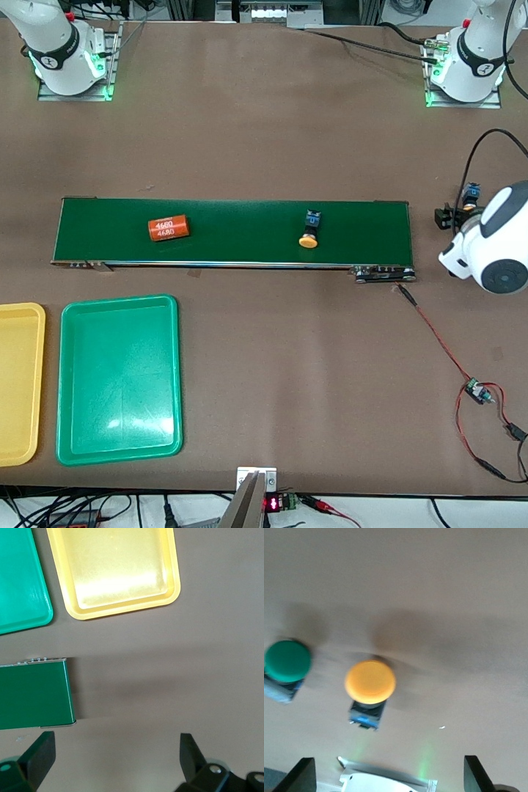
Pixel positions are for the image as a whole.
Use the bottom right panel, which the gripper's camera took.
[request] The gripper must shift which way to line up with the green button at (287,664), left or right?
[reply] Pretty sure it's left.
[request] Compute the distance along the gripper's forward axis from the finger tips to the green button at (287,664).
[reply] 5.4 cm in the pointing direction.
